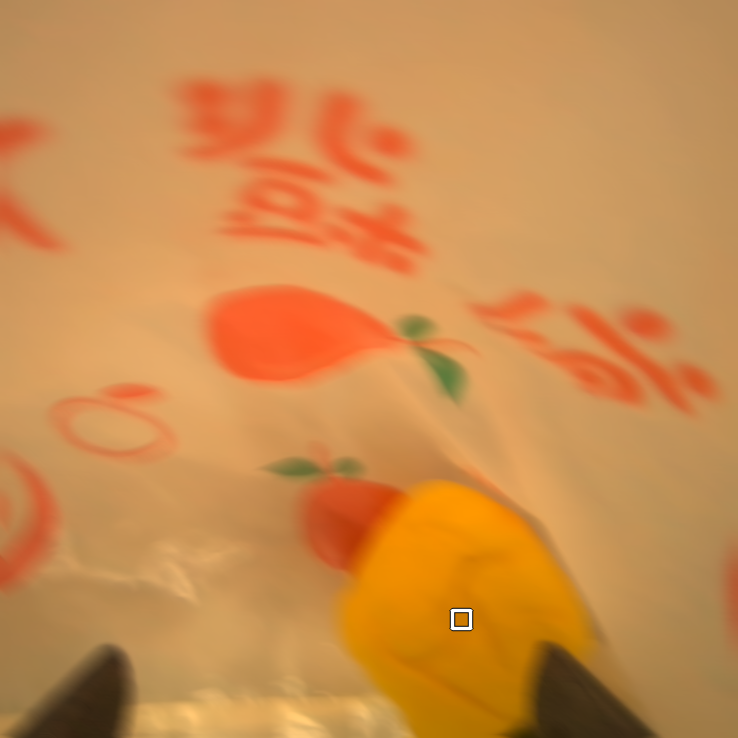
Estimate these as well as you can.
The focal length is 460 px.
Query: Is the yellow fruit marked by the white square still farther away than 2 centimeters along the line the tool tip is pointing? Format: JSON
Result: {"value": true}
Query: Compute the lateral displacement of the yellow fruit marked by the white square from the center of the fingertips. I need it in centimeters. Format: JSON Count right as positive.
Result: {"right_cm": 3.8}
